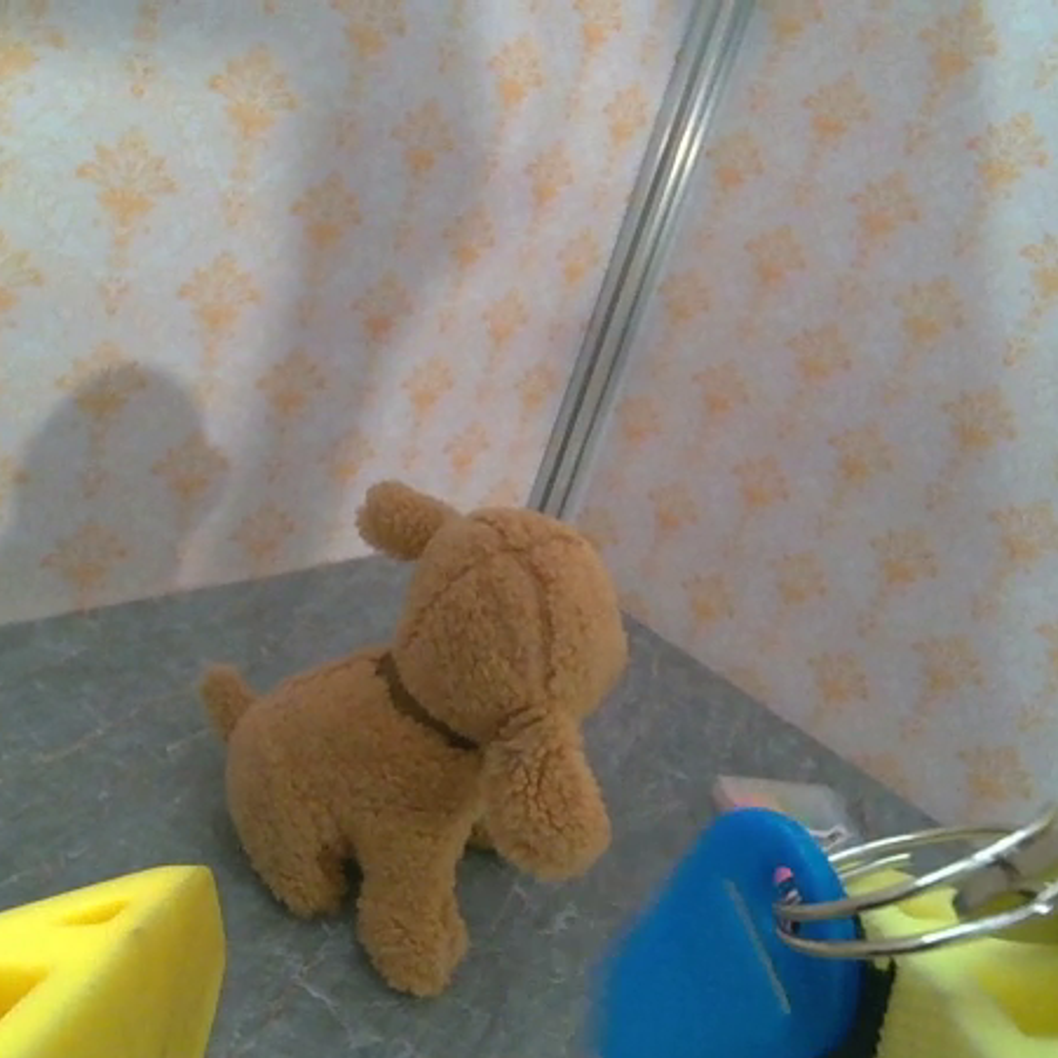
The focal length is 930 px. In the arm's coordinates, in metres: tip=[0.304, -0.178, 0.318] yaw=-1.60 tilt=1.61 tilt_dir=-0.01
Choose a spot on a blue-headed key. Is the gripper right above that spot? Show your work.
Blue-headed key: pixel (726, 981)
Going straight down, the gripper lands: below the image
Offset right in the image: about 0.021 m
Offset up in the image: about -0.006 m, ignoring height (the point only appears above the landing spot because of the viewpoint)
Image right, in the arm's axes = (cos(yaw), sin(yaw)) = (cos(-1.60), sin(-1.60)) = (-0.029, -1.000)
Image up, in the arm's axes = (-sin(yaw), cos(yaw)) = (1.000, -0.029)
Move = offset right * image right + offset up * image up = 0.021 * (-0.029, -1.000) + (-0.006) * (1.000, -0.029) = (-0.007, -0.021) m
New position = tip + move = (0.304, -0.178) + (-0.007, -0.021) = (0.297, -0.199) m
Distance to move = sqrt((-0.007)^2 + (-0.021)^2) = 0.022 m
Lined up (within 0.02 m)? 0.022 >= 0.02, so no
